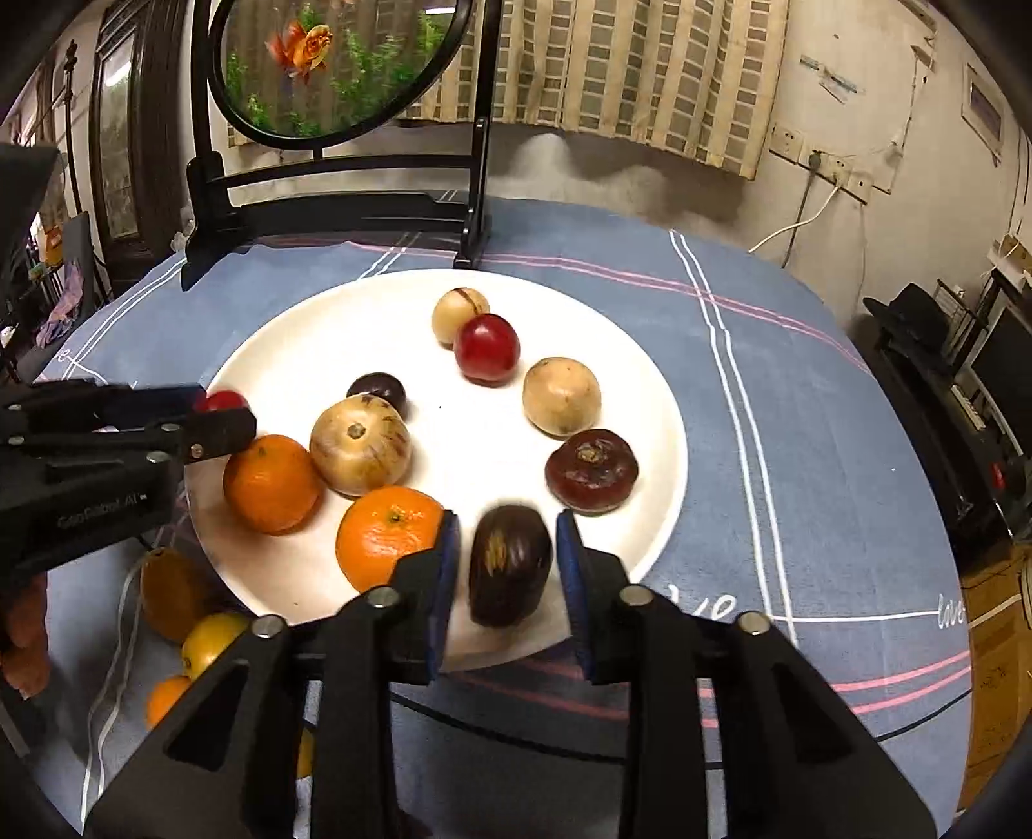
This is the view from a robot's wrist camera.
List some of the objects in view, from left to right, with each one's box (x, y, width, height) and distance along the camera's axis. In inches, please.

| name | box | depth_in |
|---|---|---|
| white round plate | [186, 269, 502, 401] | 8.0 |
| beige round fruit | [309, 394, 103, 103] | 6.2 |
| small dark purple fruit | [346, 372, 60, 44] | 7.6 |
| beige round fruit | [432, 287, 59, 60] | 9.1 |
| red round fruit | [453, 314, 67, 69] | 8.5 |
| beige round fruit | [522, 357, 79, 80] | 7.7 |

